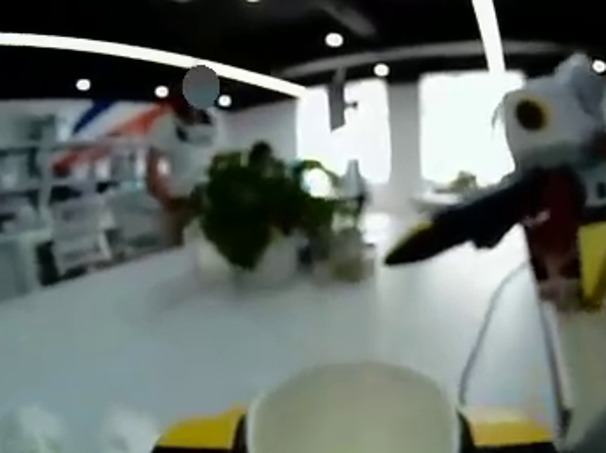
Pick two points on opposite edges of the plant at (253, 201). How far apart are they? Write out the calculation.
True span ≈ 29.1 cm
Edge pixels: (202, 229), (320, 165)
Apparent span = √((320 - 202)² + (229 - 165)²) = 134 px
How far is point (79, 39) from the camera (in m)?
2.482
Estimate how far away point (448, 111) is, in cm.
486.0
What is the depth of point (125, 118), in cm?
476.3
